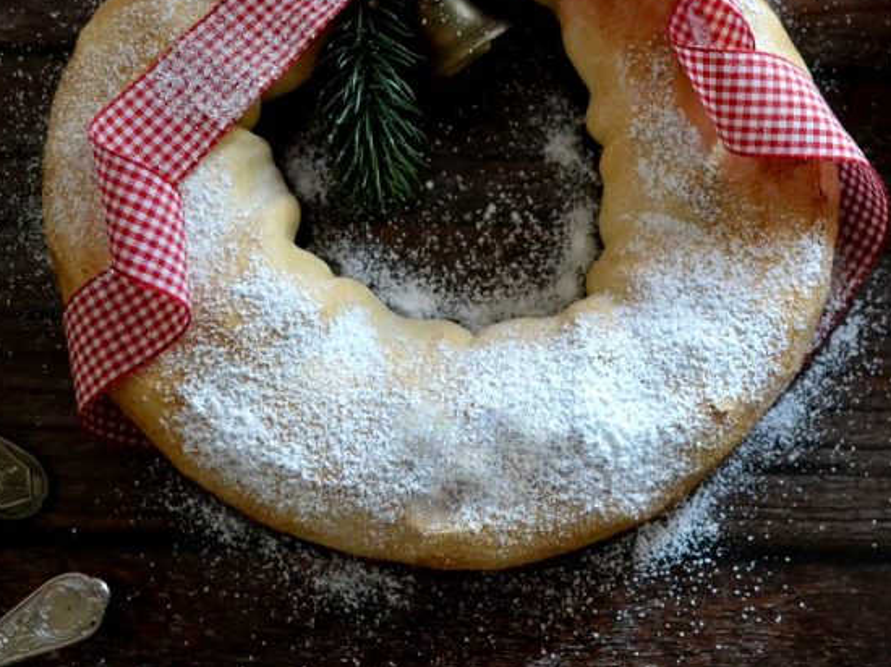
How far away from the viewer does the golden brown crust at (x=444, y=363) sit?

70.2 centimetres, roughly.

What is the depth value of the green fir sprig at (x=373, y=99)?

The camera is 72.0 centimetres from the green fir sprig at (x=373, y=99).

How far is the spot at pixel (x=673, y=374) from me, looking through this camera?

I'd say 69.6 centimetres.

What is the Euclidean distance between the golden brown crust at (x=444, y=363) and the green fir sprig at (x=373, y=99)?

I'd say 9.8 centimetres.

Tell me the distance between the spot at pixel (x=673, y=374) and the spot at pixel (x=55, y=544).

Roughly 24.1 centimetres in a straight line.

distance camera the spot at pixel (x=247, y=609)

73.9 centimetres from the camera.

